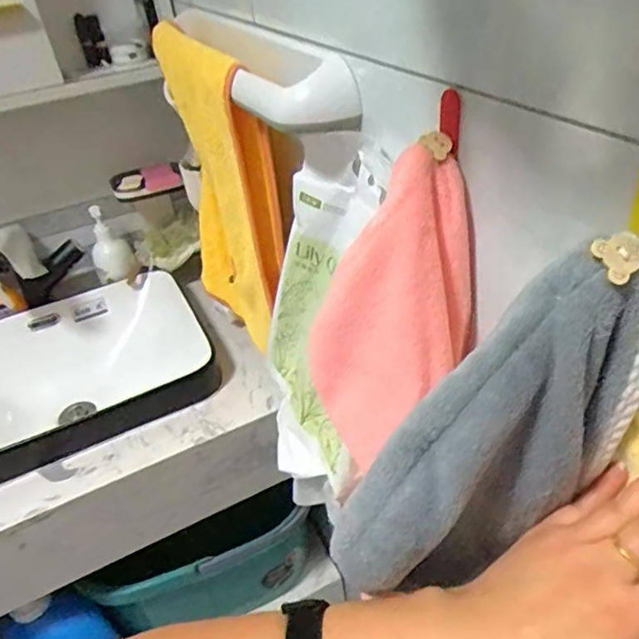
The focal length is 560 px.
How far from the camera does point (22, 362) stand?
83.9cm

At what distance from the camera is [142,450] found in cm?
72.7

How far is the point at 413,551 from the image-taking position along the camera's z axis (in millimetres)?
282

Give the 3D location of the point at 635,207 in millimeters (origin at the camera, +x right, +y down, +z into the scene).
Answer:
(138, -49, 244)

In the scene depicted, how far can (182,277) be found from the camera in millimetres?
957

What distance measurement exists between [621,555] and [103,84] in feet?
2.232

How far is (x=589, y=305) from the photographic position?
0.776 feet

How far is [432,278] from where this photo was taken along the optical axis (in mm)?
348

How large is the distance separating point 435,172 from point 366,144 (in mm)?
115

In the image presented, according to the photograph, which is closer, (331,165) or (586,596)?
(586,596)

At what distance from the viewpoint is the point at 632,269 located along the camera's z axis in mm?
224

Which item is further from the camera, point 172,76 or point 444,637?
point 172,76

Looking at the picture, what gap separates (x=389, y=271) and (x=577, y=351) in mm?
137

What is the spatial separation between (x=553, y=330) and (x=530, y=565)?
0.432ft

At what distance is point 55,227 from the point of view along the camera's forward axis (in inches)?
34.71

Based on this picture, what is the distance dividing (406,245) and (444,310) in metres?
0.052

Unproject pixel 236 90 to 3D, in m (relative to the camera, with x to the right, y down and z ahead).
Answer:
(-0.073, -0.201, 0.495)

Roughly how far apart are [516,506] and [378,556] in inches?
3.25

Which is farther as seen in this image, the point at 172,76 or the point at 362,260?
the point at 172,76

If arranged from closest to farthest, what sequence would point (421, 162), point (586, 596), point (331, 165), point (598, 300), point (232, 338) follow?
point (598, 300)
point (586, 596)
point (421, 162)
point (331, 165)
point (232, 338)

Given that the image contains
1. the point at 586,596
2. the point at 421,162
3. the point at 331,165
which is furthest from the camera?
the point at 331,165

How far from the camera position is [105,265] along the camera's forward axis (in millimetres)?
934

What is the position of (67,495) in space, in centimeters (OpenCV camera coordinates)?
(-30.5, 21.3, 67.8)
